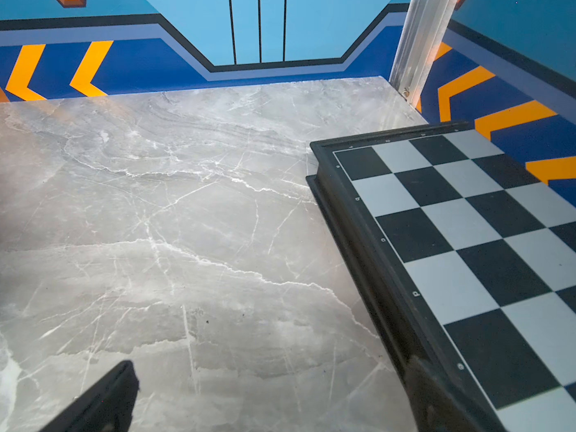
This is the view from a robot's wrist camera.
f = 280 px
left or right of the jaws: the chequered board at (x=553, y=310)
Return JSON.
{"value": "right"}
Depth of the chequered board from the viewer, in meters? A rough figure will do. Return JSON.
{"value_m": 0.15}
